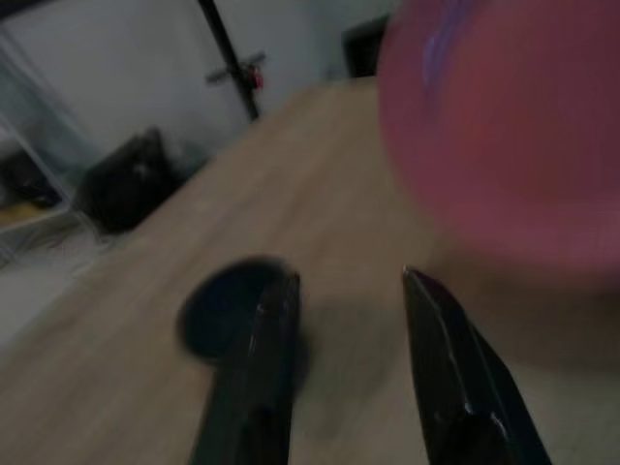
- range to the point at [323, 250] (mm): 407
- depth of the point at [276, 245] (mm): 431
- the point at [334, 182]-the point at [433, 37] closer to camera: point at [433, 37]
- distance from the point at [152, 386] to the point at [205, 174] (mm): 372
